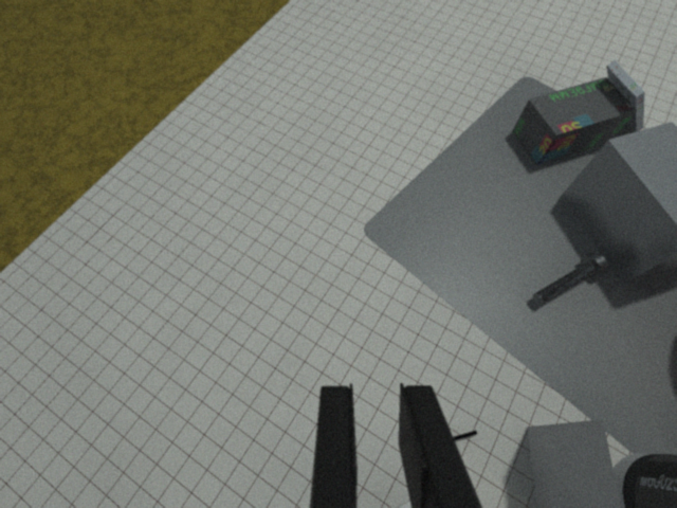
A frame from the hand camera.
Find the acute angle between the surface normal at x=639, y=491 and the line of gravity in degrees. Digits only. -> 90
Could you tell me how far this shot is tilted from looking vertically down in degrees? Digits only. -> 26
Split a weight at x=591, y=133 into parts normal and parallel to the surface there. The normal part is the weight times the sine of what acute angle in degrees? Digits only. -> 0
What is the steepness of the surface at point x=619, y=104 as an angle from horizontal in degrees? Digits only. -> 0
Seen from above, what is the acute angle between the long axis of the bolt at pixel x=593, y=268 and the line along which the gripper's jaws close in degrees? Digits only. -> 29
